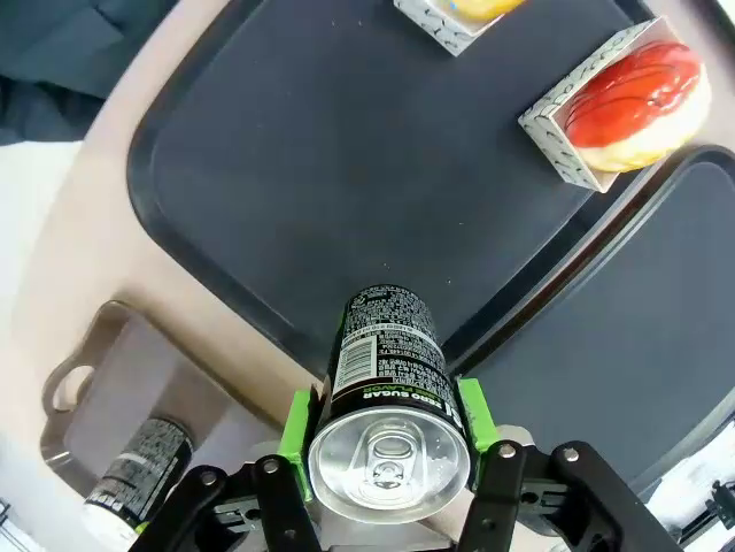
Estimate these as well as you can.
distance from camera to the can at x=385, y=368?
Approximately 13.4 cm.
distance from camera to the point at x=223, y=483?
Approximately 9.8 cm.
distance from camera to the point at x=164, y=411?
Approximately 31.2 cm.
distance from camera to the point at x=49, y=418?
Approximately 30.5 cm.
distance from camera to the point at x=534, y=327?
Approximately 27.6 cm.
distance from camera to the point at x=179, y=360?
Approximately 29.3 cm.
